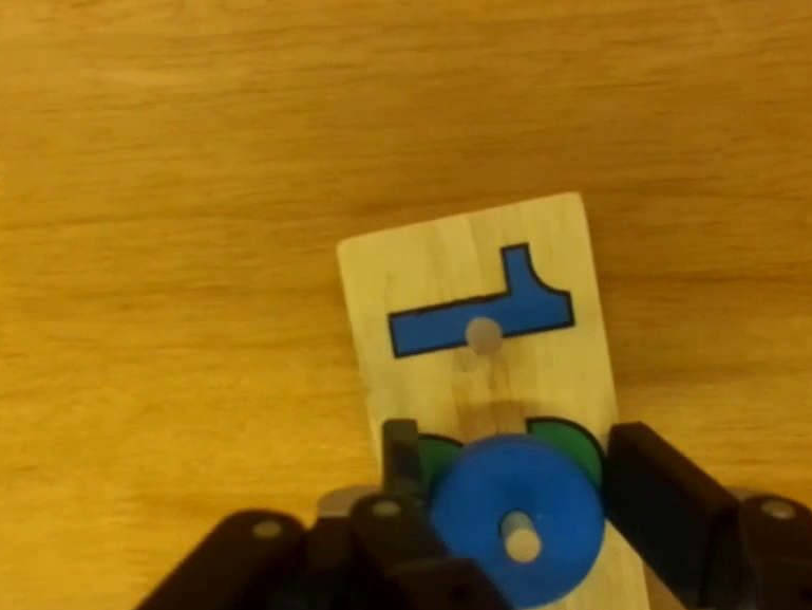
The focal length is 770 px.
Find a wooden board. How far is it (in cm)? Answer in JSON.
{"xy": [471, 394], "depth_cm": 17.6}
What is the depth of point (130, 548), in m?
0.20
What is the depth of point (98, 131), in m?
0.18
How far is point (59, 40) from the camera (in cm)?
18.3
